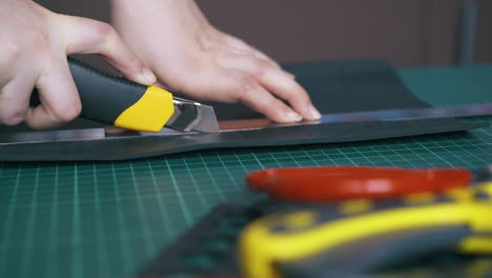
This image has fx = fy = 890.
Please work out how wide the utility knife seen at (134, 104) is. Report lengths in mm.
30
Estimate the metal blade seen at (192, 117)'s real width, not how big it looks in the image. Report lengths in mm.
21
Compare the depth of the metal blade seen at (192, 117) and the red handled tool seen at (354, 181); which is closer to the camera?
red handled tool
